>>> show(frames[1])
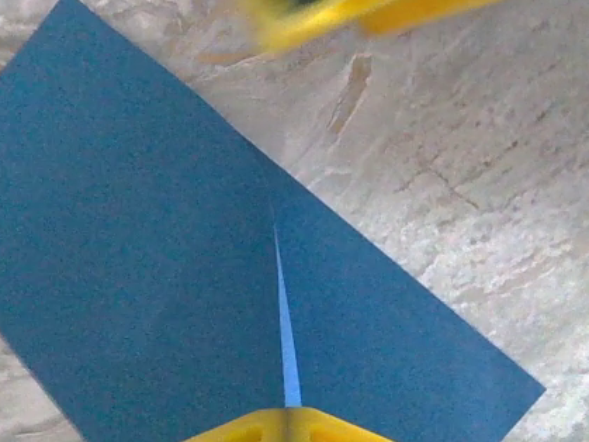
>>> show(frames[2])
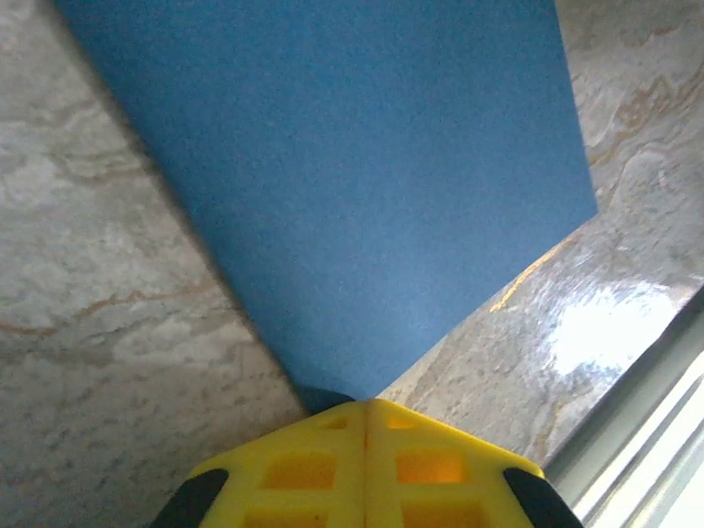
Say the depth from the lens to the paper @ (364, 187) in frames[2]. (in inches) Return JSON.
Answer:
{"answer_in": 3.2}
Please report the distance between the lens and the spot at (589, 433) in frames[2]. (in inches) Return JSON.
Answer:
{"answer_in": 6.3}
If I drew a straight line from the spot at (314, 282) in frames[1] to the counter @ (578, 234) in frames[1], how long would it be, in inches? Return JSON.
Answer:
{"answer_in": 2.7}
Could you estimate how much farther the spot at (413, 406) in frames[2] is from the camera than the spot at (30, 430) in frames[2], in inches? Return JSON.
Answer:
{"answer_in": 1.6}
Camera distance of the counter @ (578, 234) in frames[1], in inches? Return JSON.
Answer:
{"answer_in": 5.6}
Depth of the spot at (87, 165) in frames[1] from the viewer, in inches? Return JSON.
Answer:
{"answer_in": 6.8}
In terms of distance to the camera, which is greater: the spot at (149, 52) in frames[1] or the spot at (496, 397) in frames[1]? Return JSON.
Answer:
{"answer": "spot at (149, 52) in frames[1]"}
